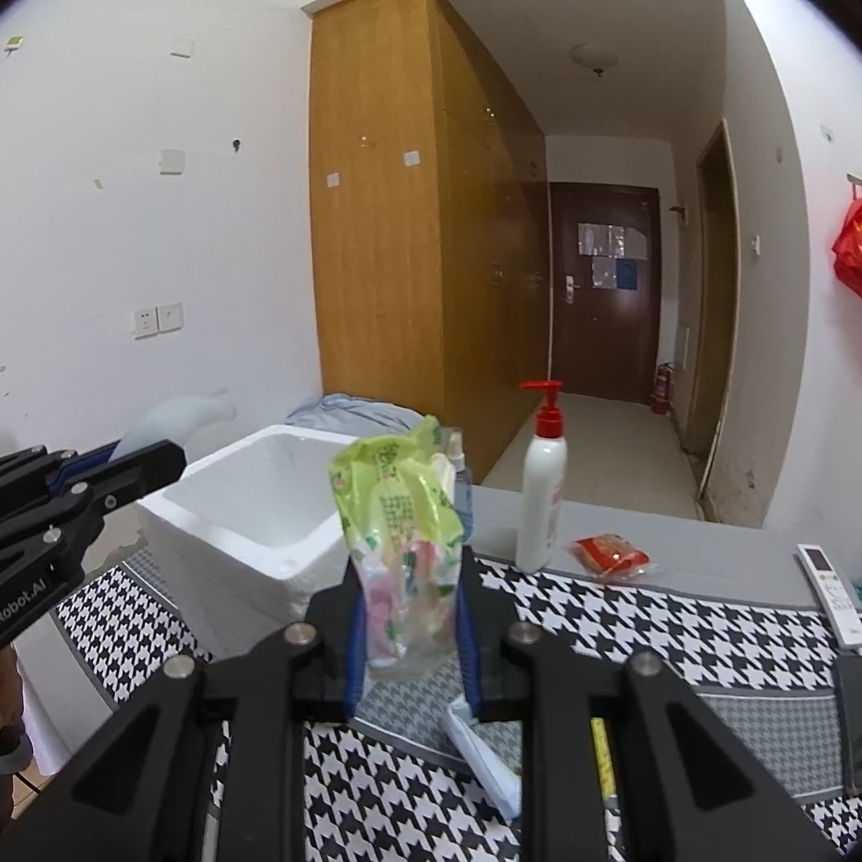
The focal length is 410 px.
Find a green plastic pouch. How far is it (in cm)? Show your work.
Pixel: (400, 524)
Endpoints: (353, 561), (463, 538)
Span in the image = sqrt((463 - 353)**2 + (561 - 538)**2) = 112 px
Real span ~ 3.1 cm
Depth = focal length * real span / span in the image = 410 * 3.1 / 112 = 11.3 cm
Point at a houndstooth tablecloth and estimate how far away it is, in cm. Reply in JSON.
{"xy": [642, 630], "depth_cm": 31.3}
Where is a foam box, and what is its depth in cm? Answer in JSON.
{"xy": [251, 504], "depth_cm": 36.2}
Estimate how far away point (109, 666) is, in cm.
27.6
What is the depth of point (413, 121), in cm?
114.5
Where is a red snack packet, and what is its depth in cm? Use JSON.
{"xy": [609, 554], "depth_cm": 39.3}
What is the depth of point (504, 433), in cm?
250.0
